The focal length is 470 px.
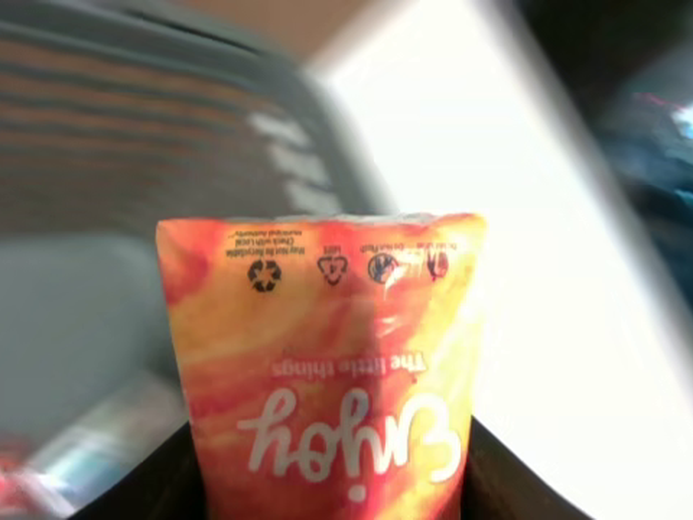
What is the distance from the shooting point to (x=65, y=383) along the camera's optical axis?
1.217 ft

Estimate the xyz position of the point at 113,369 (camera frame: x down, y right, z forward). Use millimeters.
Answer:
(96, -205, 403)

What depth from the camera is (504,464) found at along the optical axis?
2.67 inches

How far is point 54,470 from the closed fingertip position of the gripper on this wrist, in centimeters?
30.9

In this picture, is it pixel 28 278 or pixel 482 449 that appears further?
pixel 28 278

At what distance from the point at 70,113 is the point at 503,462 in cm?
33.4

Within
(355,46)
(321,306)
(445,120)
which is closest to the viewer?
(321,306)

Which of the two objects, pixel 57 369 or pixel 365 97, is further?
pixel 365 97

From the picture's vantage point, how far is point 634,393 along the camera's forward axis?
524 millimetres

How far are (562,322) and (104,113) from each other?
51.0 centimetres

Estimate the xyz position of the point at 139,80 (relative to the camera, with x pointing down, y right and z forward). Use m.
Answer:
(-0.121, -0.139, 0.309)

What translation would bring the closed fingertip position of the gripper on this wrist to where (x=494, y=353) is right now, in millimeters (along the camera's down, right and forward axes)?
(83, 190, 500)

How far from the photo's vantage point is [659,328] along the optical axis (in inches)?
20.15

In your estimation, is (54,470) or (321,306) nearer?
(321,306)

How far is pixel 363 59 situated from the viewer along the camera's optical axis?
0.630 metres

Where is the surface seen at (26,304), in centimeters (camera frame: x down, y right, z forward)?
(3.6, -26.4, 37.6)

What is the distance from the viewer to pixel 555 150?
0.539 meters

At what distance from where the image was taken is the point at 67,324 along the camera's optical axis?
1.286 ft

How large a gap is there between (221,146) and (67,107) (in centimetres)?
12.6

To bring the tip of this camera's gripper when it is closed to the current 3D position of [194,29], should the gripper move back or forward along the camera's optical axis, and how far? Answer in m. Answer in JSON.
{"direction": "forward", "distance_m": 0.214}

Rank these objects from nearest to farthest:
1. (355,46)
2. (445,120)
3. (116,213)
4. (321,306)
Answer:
(321,306), (116,213), (445,120), (355,46)

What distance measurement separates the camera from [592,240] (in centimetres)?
52.8

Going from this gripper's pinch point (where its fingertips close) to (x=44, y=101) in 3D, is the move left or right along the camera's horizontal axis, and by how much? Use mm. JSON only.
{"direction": "left", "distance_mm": 183}

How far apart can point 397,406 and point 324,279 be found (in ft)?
0.067

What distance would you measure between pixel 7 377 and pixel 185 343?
373mm

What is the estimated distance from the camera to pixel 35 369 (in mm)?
360

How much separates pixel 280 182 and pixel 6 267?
9.36 inches
